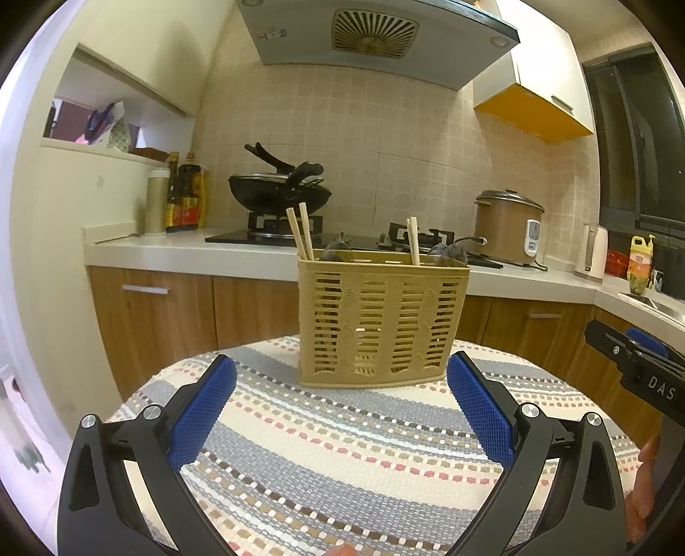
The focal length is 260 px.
How far into the scene is the tan slotted utensil basket @ column 380, row 320, counting from the camera?
Approx. 26.3 centimeters.
Tell me the distance from the camera to the striped tablecloth @ column 351, row 454.
Approx. 19.1 centimeters.
Does the spot at pixel column 262, row 187 fall at a range of less than 100 centimeters from the camera?
Yes.
What is the distance between the wok @ column 278, row 193 and the tan slotted utensil basket @ column 380, row 320, measured point to point?
Approx. 47.7 centimeters.
distance from the spot at pixel column 402, row 288 to the striped tablecloth @ column 351, row 454?
Approx. 16.4 centimeters.
Compute the depth of the wok @ column 278, row 193 in camera coordinates.
Approx. 61.1 centimeters.
What's the z-distance of the spot at pixel column 263, row 238 from the camera?
Approx. 63.3 centimeters.
